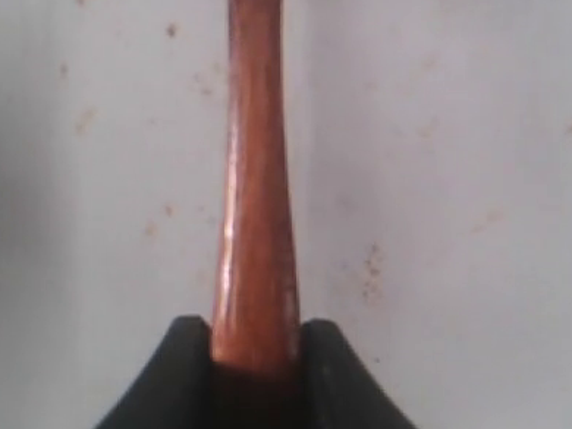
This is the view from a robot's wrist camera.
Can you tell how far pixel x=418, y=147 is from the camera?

15.5cm.

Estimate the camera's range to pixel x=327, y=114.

15.1cm.

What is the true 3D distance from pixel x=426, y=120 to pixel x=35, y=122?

8.0cm.

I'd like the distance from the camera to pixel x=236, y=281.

10.1cm.

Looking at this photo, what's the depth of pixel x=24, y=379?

15.0cm.

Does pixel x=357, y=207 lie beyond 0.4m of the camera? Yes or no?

No.

